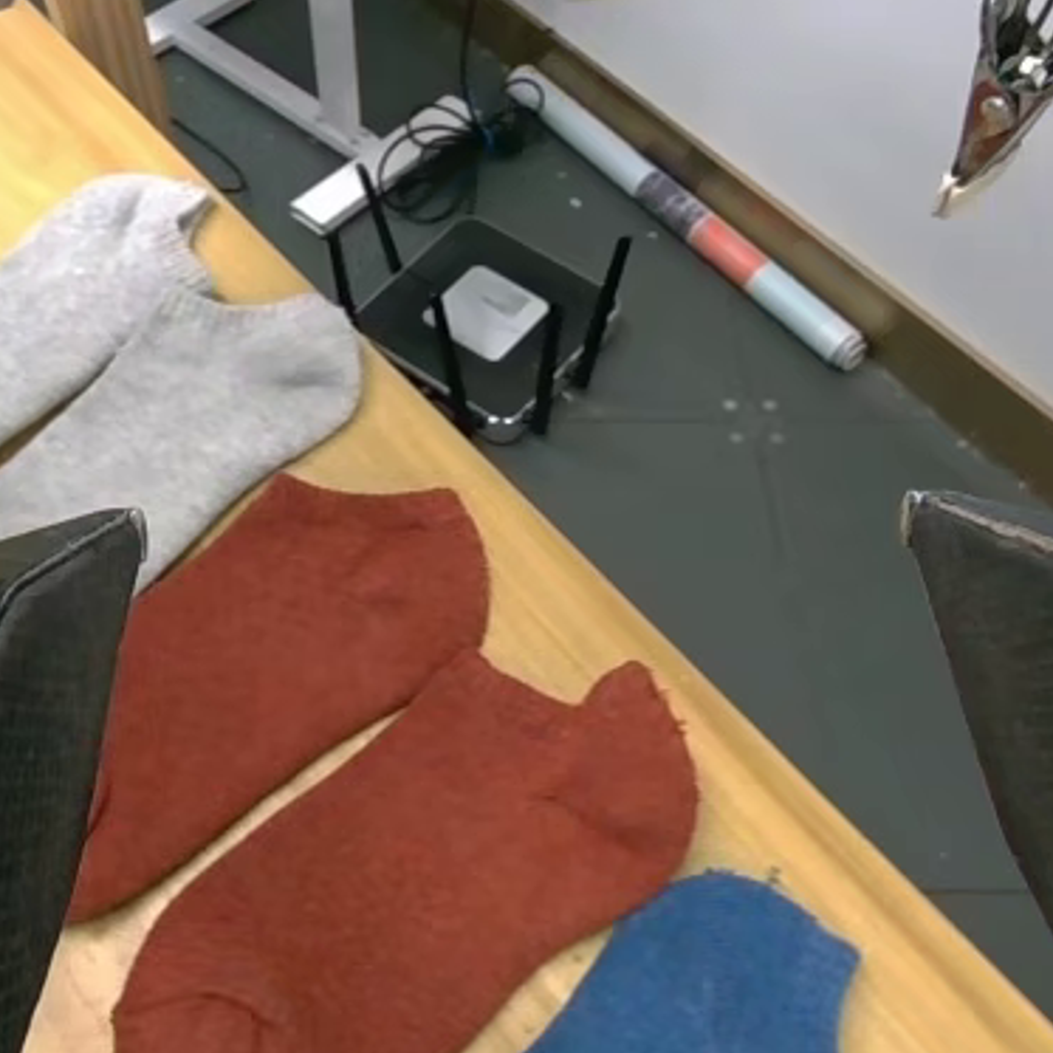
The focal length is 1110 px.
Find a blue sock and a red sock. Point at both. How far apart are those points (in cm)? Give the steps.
Blue sock: pixel (709, 1000), depth ≈ 31.3 cm
Red sock: pixel (334, 961), depth ≈ 31.9 cm
Gap across the image ≈ 10.8 cm
Depth gap = 31.9 − 31.3 = 0.6 cm
Total distance = √(gap across the image² + depth gap²) = √(10.8² + 0.6²) = 10.8 cm
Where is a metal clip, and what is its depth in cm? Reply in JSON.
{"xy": [1017, 77], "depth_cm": 22.6}
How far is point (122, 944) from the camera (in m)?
0.32
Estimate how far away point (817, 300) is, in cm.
128.1
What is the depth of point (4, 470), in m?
0.41
